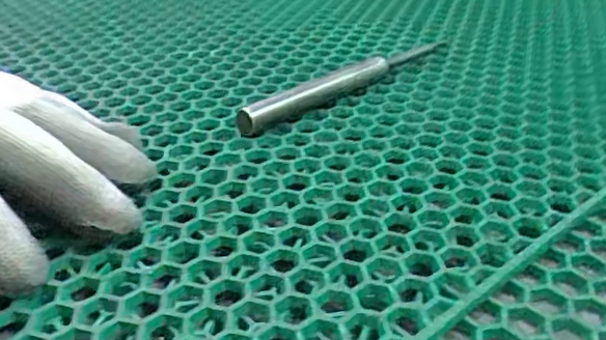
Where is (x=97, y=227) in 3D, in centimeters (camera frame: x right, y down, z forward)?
(-6.5, 1.8, 18.7)

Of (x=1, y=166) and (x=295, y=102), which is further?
(x=295, y=102)

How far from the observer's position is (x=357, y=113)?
268 mm

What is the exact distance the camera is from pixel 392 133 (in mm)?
254

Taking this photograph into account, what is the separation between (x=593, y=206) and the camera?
0.21 m

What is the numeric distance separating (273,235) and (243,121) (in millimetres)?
71

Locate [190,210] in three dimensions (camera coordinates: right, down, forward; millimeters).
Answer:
(-39, 14, 208)

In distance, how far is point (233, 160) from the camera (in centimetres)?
23.6

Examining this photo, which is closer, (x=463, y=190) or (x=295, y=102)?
(x=463, y=190)

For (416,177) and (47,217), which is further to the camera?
(416,177)

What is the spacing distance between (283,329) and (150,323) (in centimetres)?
3.7

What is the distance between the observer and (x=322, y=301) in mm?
172

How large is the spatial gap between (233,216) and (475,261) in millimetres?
81

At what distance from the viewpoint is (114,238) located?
0.19m

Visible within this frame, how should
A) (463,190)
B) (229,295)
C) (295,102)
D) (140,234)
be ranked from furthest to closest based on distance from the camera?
(295,102), (463,190), (140,234), (229,295)

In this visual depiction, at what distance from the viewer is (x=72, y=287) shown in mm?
177

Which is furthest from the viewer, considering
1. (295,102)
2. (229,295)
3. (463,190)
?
(295,102)

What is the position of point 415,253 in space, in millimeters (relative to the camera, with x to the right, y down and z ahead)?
(36, 27, 189)

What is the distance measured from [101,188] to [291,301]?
0.07 m

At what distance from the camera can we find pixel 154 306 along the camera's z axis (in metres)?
0.17

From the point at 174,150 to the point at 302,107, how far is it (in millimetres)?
59

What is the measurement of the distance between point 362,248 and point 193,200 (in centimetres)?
6.4

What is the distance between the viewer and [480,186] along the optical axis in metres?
0.22
